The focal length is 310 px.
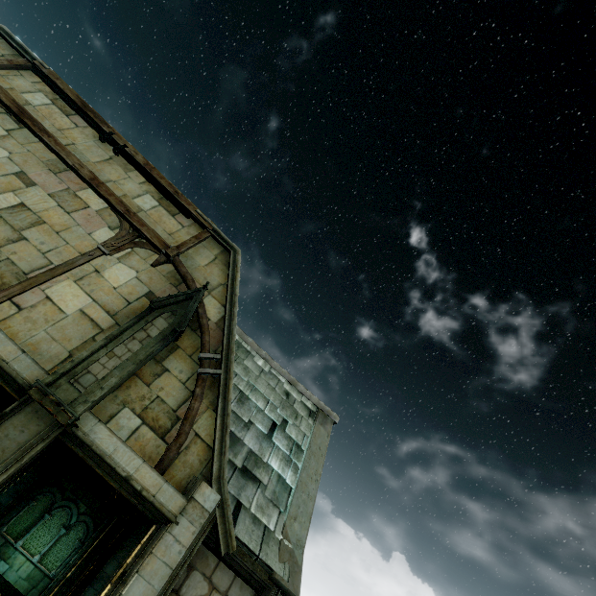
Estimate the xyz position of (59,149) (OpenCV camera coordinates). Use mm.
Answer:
(-6675, -4152, 8489)

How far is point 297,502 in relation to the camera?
317 inches

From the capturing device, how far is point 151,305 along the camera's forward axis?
23.7 feet

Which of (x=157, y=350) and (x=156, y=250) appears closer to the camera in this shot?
(x=157, y=350)

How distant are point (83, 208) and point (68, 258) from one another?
5.52 ft

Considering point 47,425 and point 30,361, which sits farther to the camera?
point 30,361

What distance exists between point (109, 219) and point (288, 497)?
29.1ft

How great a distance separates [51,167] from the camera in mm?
8315

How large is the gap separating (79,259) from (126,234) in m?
1.40

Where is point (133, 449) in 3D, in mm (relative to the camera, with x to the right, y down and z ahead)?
(-3337, 3060, 6215)

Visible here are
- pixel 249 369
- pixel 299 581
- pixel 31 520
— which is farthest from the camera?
pixel 31 520

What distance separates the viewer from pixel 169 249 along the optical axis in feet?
28.0

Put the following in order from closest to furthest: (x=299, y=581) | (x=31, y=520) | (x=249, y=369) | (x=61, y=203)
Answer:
(x=299, y=581)
(x=61, y=203)
(x=249, y=369)
(x=31, y=520)

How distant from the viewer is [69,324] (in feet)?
22.0

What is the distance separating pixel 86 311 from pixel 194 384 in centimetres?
296

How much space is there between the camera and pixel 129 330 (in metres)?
6.85

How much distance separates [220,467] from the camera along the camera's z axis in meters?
6.67

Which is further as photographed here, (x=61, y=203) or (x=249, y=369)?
(x=249, y=369)

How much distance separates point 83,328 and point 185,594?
18.5 ft

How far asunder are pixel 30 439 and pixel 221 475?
349 cm

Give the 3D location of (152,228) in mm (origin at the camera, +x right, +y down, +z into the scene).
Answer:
(-4212, -1980, 8753)

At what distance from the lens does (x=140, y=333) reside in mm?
6978

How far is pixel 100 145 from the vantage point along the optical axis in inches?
375
